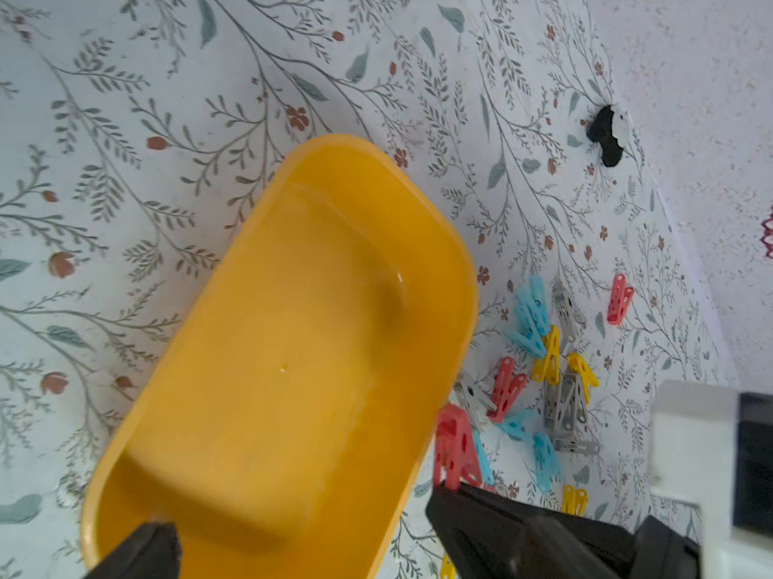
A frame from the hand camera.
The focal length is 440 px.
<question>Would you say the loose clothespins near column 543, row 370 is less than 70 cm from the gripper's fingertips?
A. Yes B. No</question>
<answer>A.</answer>
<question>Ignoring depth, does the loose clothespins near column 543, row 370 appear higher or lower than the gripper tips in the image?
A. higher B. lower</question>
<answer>A.</answer>
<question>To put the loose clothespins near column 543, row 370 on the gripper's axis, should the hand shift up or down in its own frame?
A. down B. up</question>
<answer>A.</answer>
